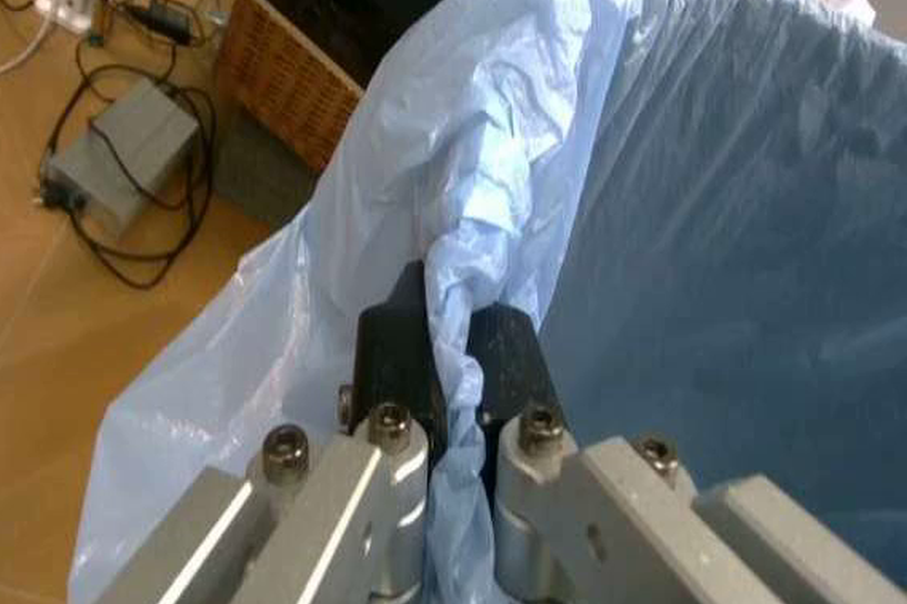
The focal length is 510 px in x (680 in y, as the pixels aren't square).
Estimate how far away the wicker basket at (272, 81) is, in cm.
91.0
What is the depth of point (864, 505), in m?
0.195
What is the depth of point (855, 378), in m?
0.185
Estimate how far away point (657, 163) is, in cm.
17.0
